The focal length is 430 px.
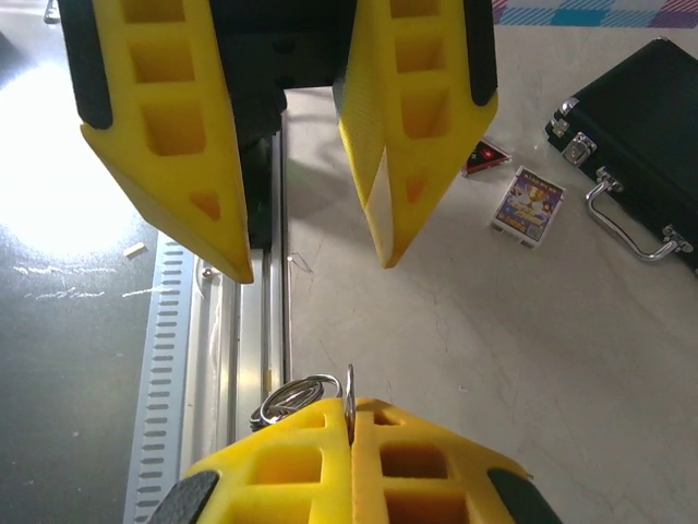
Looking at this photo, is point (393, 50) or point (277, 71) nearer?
point (393, 50)

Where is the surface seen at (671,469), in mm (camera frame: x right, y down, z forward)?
(304, 191, 395)

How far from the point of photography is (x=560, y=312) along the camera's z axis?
0.450 m

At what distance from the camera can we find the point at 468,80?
89mm

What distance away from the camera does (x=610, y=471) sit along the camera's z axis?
1.279 ft

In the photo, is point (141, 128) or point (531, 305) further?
point (531, 305)

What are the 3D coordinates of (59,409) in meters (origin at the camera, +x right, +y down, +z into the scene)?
(-0.252, 0.130, 0.376)

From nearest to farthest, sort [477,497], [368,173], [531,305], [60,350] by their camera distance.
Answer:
[477,497] < [368,173] < [60,350] < [531,305]

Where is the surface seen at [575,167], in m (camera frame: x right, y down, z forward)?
(0.287, -0.119, 0.528)

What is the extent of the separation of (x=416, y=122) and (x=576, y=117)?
0.484 metres

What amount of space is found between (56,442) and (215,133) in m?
0.404

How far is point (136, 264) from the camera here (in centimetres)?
43.7

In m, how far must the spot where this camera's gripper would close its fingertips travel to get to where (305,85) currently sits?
0.106

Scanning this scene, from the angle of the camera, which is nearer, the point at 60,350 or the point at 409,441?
the point at 409,441

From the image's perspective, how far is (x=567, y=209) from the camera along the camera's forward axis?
503 mm

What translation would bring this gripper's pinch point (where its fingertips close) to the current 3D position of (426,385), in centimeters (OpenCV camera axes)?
(7.8, 8.2, 31.7)

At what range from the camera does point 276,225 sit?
1.529 ft

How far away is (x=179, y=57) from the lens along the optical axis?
0.269 feet

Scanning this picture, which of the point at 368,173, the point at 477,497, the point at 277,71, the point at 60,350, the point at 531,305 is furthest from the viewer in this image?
the point at 531,305

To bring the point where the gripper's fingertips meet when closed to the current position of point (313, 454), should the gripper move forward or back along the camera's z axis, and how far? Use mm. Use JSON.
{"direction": "back", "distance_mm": 22}

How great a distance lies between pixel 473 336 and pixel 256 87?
0.360m

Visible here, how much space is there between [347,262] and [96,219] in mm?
271

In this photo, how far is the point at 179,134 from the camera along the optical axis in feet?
0.278

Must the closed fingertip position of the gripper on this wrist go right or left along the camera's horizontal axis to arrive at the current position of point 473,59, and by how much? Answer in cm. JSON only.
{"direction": "right", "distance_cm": 2.6}

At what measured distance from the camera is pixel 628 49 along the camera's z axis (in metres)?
0.629

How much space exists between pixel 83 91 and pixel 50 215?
459 millimetres

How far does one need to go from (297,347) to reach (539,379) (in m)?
0.240
